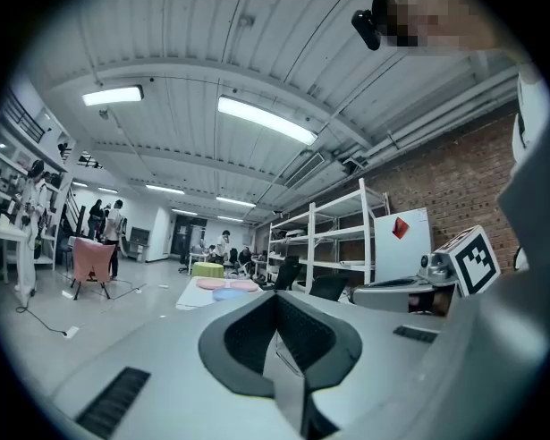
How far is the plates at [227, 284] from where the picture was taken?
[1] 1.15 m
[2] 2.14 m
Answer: [1]
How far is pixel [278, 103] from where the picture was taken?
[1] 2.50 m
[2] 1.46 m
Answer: [2]
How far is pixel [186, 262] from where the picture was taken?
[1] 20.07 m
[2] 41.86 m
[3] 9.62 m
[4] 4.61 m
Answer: [4]
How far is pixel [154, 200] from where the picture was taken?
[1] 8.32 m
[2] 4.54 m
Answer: [2]
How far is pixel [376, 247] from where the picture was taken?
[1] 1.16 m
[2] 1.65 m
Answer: [1]
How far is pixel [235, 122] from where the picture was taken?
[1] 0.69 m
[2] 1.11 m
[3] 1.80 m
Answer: [3]
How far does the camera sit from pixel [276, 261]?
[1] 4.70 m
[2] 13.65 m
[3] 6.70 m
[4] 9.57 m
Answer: [1]
